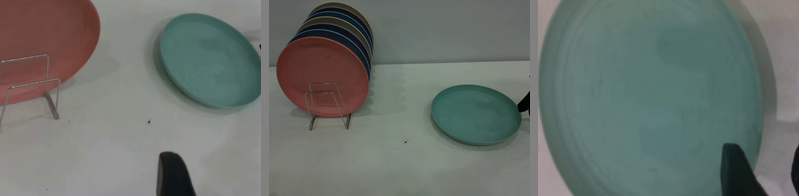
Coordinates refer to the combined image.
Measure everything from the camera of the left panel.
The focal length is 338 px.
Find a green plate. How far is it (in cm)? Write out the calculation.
Pixel: (209, 59)
Endpoints: (170, 21), (251, 102)
Apparent size = sqrt((251 - 170)^2 + (102 - 21)^2) = 115 px
True size ≈ 19.5 cm
Depth = focal length * true size / apparent size = 338 * 19.5 / 115 = 57.3 cm
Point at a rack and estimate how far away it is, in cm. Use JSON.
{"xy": [34, 83], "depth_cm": 46.0}
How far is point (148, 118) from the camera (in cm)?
51.4
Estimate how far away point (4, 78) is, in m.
0.45
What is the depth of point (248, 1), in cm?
73.6
